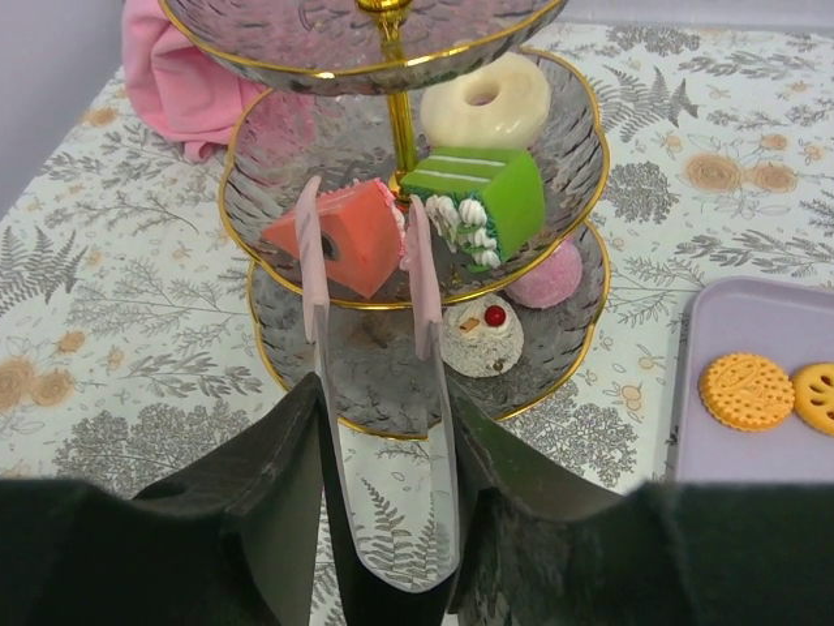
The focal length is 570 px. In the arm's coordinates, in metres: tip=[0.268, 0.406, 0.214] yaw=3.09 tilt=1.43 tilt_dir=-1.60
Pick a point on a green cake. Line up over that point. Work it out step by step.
Green cake: at (474, 185)
Where the gripper would land: (439, 539)
Error right in the image ≈ 0.034 m
Error up in the image ≈ 0.115 m
Image right, in the arm's axes = (cos(yaw), sin(yaw)) = (cos(3.09), sin(3.09)) = (-0.999, 0.052)
Image up, in the arm's axes = (-sin(yaw), cos(yaw)) = (-0.052, -0.999)
Move = error right · image right + error up · image up = 0.034 · (-0.999, 0.052) + 0.115 · (-0.052, -0.999) = (-0.040, -0.113) m
Goal = tip + move = (0.268, 0.406) + (-0.040, -0.113) = (0.228, 0.293) m
Distance to move = √((-0.040)² + (-0.113)²) = 0.120 m
Lined up before the move (within 0.02 m)? 0.120 ≥ 0.02, so no
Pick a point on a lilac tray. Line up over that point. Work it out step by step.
Lilac tray: at (796, 325)
Where the gripper would land: (439, 539)
Error right in the image ≈ 0.231 m
Error up in the image ≈ 0.119 m
Image right, in the arm's axes = (cos(yaw), sin(yaw)) = (cos(3.09), sin(3.09)) = (-0.999, 0.052)
Image up, in the arm's axes = (-sin(yaw), cos(yaw)) = (-0.052, -0.999)
Move = error right · image right + error up · image up = 0.231 · (-0.999, 0.052) + 0.119 · (-0.052, -0.999) = (-0.237, -0.107) m
Goal = tip + move = (0.268, 0.406) + (-0.237, -0.107) = (0.031, 0.299) m
Distance to move = √((-0.237)² + (-0.107)²) = 0.260 m
Lined up before the move (within 0.02 m)? 0.260 ≥ 0.02, so no
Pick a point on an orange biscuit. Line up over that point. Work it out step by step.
Orange biscuit: at (747, 391)
Where the gripper would land: (439, 539)
Error right in the image ≈ 0.184 m
Error up in the image ≈ 0.073 m
Image right, in the arm's axes = (cos(yaw), sin(yaw)) = (cos(3.09), sin(3.09)) = (-0.999, 0.052)
Image up, in the arm's axes = (-sin(yaw), cos(yaw)) = (-0.052, -0.999)
Move = error right · image right + error up · image up = 0.184 · (-0.999, 0.052) + 0.073 · (-0.052, -0.999) = (-0.188, -0.063) m
Goal = tip + move = (0.268, 0.406) + (-0.188, -0.063) = (0.080, 0.343) m
Distance to move = √((-0.188)² + (-0.063)²) = 0.198 m
Lined up before the move (within 0.02 m)? 0.198 ≥ 0.02, so no
